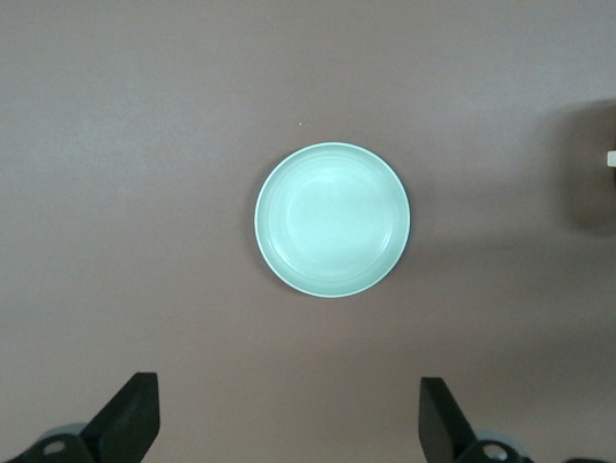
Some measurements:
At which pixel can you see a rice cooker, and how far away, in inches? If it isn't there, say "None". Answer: None
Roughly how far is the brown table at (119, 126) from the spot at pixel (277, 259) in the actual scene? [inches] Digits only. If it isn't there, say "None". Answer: 9.6
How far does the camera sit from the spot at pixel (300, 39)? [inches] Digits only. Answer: 20.2
